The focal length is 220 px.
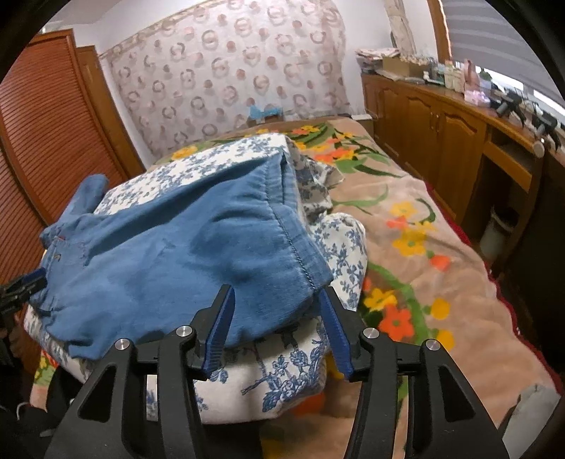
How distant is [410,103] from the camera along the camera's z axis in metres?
1.028

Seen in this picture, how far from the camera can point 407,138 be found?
49.10 inches

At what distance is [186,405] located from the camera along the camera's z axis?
4.2cm

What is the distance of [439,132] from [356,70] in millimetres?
1228

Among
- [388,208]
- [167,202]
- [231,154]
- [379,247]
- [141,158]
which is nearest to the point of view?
[167,202]

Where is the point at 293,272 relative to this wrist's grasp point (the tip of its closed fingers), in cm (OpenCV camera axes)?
(1.0, -1.0, 2.0)

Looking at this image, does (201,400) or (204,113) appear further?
(204,113)

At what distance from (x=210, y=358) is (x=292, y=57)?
215.4cm

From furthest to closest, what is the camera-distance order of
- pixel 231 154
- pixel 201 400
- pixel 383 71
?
pixel 383 71 > pixel 231 154 > pixel 201 400

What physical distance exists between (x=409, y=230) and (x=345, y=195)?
239 millimetres

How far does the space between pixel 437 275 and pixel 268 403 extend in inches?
17.51

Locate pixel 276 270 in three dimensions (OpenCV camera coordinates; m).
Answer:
(0.000, 0.026, 0.155)

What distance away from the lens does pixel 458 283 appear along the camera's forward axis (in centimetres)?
34.7

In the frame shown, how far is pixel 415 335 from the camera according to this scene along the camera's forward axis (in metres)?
0.319

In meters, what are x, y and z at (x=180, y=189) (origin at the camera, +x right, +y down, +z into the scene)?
(-0.131, -0.060, 0.270)

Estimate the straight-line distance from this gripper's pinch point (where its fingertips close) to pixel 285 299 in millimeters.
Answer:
16

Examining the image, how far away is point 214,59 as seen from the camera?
1444 millimetres

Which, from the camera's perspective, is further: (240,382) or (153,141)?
(153,141)

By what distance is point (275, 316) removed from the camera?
14.0cm

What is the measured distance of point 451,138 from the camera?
76.3 centimetres

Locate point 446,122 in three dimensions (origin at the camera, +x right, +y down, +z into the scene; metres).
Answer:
(0.887, -0.583, 0.758)

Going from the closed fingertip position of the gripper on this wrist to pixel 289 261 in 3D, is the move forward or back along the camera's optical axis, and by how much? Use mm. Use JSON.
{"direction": "forward", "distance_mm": 26}

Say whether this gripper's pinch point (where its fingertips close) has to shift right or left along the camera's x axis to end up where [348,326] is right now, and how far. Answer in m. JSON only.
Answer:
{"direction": "right", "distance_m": 0.029}

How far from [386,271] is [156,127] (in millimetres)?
2394

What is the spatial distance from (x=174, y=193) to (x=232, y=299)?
21.4 cm

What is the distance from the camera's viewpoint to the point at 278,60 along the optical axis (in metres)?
1.494
